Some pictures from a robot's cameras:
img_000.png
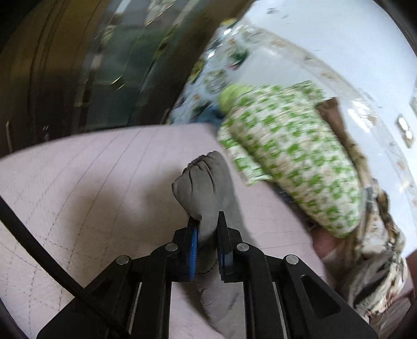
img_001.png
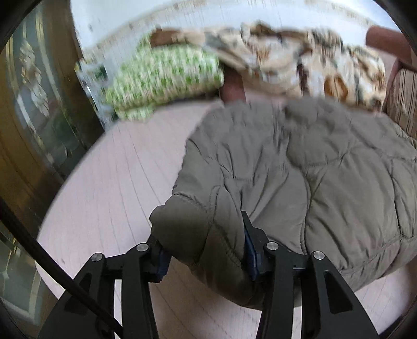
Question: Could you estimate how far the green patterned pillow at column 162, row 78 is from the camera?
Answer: About 47.6 centimetres.

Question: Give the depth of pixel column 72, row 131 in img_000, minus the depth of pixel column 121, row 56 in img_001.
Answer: -25.6 centimetres.

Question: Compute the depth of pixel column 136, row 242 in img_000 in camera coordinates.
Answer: About 15.9 centimetres.

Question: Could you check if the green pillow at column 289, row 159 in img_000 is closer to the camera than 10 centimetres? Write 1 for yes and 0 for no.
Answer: 0

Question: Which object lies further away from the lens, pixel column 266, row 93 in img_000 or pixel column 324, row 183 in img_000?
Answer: Pixel column 266, row 93 in img_000.

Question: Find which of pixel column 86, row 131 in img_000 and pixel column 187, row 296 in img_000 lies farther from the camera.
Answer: Pixel column 86, row 131 in img_000.

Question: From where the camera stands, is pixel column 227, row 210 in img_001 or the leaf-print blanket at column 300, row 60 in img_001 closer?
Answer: Pixel column 227, row 210 in img_001.

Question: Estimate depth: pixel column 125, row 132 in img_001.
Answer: About 54.2 centimetres.

